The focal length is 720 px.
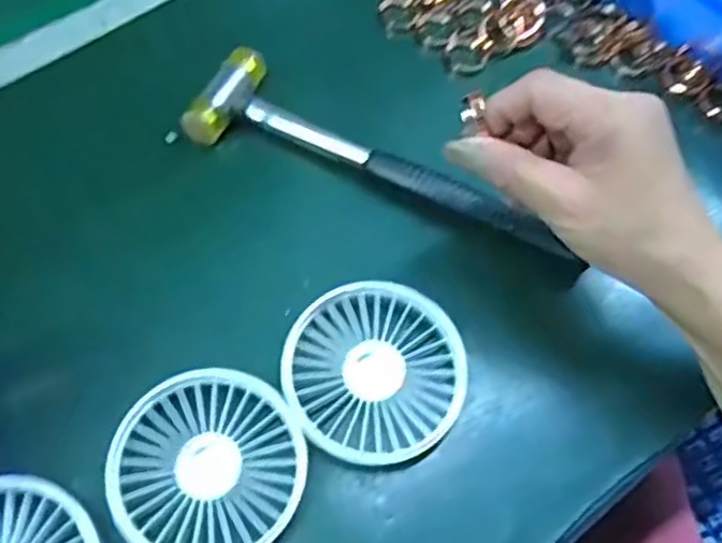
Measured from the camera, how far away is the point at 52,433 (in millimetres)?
445

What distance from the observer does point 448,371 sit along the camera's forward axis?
36.3 centimetres

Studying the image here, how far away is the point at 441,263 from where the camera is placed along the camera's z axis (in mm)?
417

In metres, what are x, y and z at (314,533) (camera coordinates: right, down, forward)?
(-0.021, 0.119, 0.330)

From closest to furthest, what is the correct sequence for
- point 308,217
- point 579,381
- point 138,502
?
point 138,502 → point 579,381 → point 308,217

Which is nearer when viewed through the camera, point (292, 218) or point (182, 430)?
point (182, 430)

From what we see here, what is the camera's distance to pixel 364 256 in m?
0.439

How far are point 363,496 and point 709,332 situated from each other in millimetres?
169

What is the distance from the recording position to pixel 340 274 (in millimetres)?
450

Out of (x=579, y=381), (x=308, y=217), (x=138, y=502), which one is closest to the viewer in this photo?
(x=138, y=502)

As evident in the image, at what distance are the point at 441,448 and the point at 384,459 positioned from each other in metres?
0.028

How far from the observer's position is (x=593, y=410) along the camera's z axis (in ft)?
1.241

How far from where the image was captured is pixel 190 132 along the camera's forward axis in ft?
1.385

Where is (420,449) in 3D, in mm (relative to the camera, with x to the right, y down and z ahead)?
(28, 85, 349)

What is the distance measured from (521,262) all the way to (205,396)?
185 millimetres

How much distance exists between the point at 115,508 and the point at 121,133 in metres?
0.257

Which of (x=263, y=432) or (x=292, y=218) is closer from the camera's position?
(x=263, y=432)

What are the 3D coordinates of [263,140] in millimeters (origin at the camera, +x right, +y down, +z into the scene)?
(-59, -79, 434)

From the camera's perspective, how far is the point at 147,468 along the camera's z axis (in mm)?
337

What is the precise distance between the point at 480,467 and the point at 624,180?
149mm

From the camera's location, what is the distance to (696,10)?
0.430m

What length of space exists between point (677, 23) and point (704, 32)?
0.018m

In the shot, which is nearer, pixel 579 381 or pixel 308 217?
pixel 579 381
